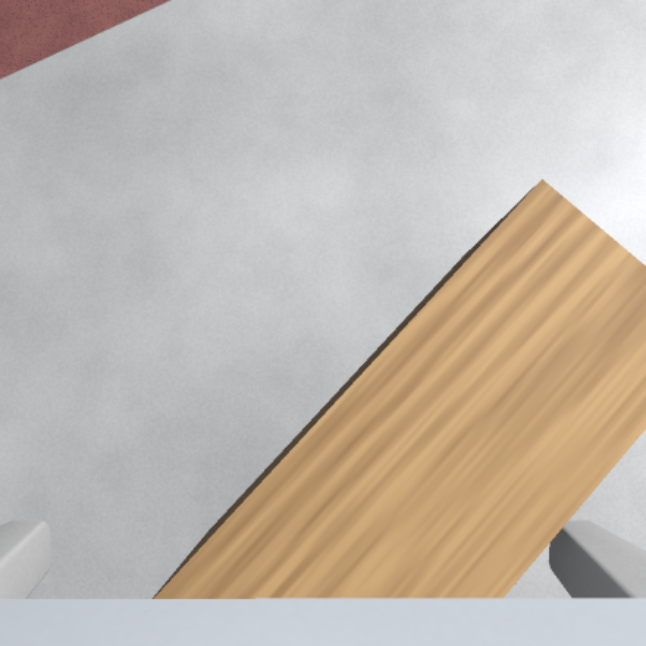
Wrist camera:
For the spot at (640, 491) versus the block located at (466, 426), the deeper object is the spot at (640, 491).
As the crow flies, the spot at (150, 267) to the spot at (279, 270) is 4 cm.
Measured from the camera, the spot at (150, 267) is 16 cm away.
From the viewpoint of this photo, the spot at (240, 464) is 15 cm away.
